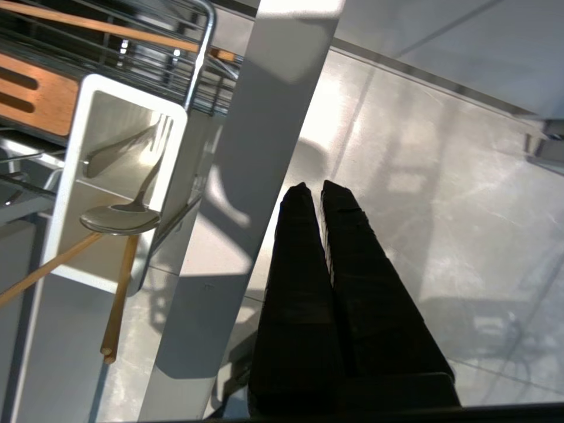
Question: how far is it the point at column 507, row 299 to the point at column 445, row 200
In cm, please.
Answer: 31.3 cm

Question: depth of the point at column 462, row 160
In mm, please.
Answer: 861 mm

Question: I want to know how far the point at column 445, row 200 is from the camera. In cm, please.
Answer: 88.5 cm

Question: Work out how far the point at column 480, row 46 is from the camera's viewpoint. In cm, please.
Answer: 52.0 cm

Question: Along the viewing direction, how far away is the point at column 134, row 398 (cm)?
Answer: 104.5 cm

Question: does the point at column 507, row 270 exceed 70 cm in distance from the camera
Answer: yes

